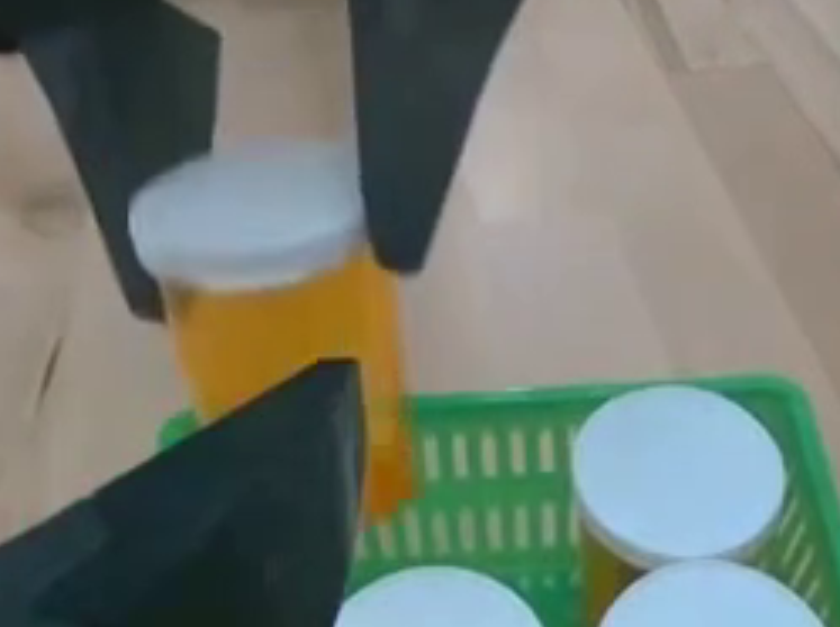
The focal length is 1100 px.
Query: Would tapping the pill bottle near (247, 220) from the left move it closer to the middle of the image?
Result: Yes.
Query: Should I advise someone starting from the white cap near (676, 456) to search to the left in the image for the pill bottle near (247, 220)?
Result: Yes.
